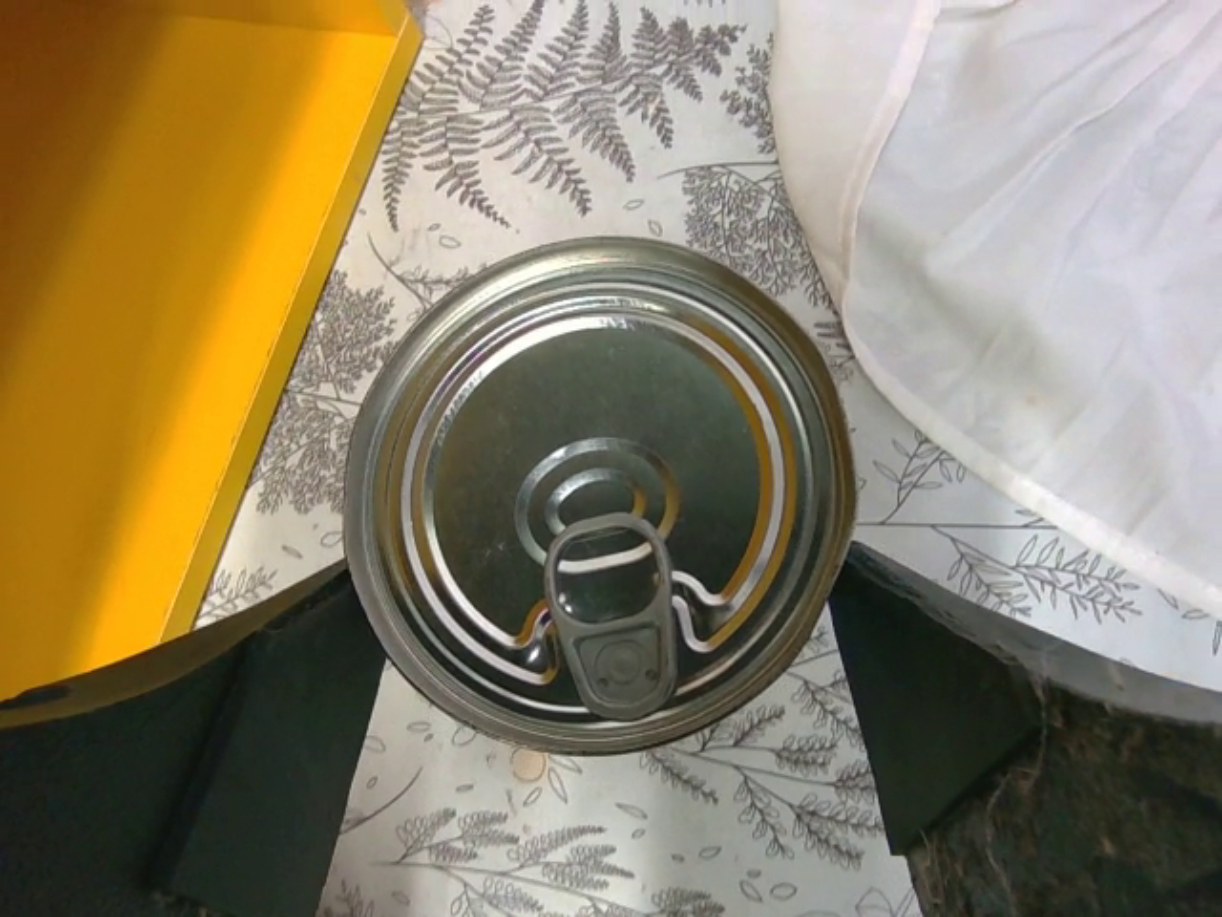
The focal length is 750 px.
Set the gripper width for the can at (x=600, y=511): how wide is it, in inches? 3.1in
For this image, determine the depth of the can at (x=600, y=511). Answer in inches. 4.4in
